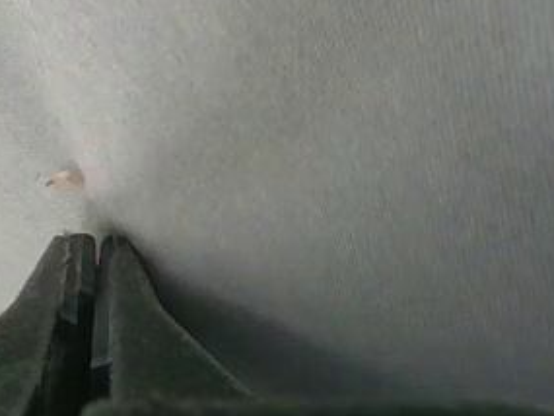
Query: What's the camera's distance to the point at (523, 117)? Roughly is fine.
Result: about 7 cm
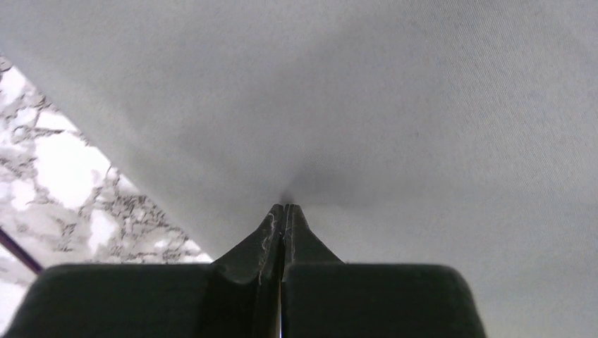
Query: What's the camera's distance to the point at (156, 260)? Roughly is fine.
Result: about 20 cm
